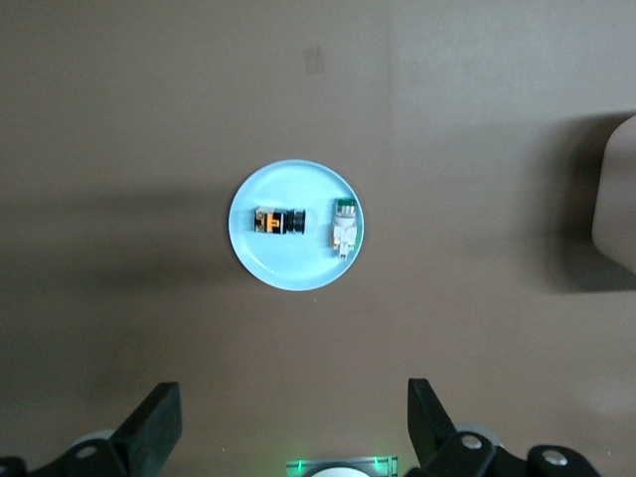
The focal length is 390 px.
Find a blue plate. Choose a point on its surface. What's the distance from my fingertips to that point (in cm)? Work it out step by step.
Where the fingertips would meet: at (297, 388), depth ≈ 16.4 cm
Blue plate: at (296, 262), depth ≈ 56.2 cm
Forward = object depth - fingertip depth = 56.2 - 16.4 = 39.8 cm
Right of the fingertips ≈ -2.5 cm
Down from the fingertips ≈ -3.3 cm
Straight-line distance = sqrt(forward^2 + right^2 + down^2) = sqrt(39.8^2 + (-2.5)^2 + (-3.3)^2) = 40.0 cm
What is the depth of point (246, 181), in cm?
51.4
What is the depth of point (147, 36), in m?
0.474
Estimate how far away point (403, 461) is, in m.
0.673
